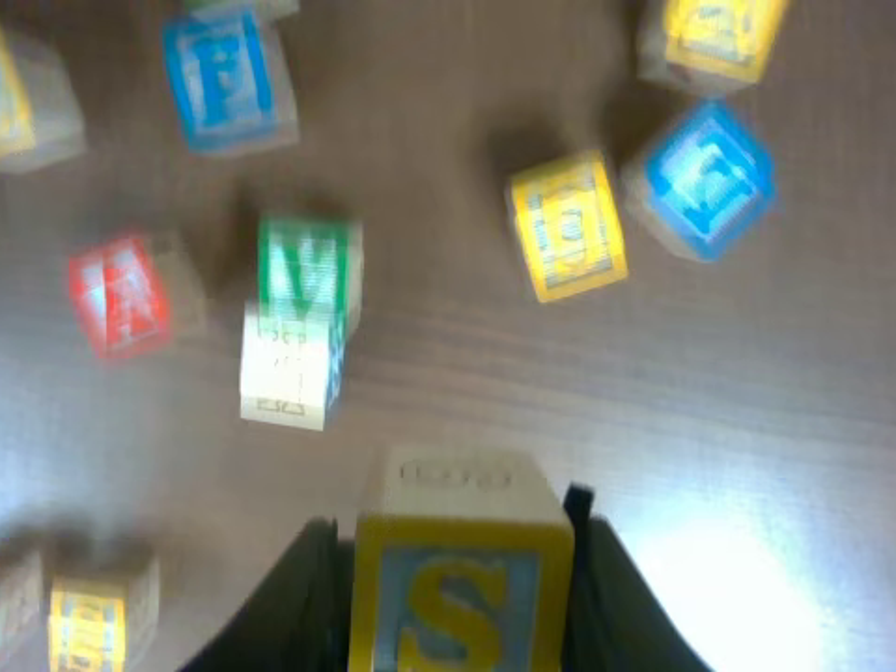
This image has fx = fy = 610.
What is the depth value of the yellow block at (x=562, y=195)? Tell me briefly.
From the lens, the yellow block at (x=562, y=195) is about 193 millimetres away.

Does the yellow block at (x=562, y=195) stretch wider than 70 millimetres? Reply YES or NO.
NO

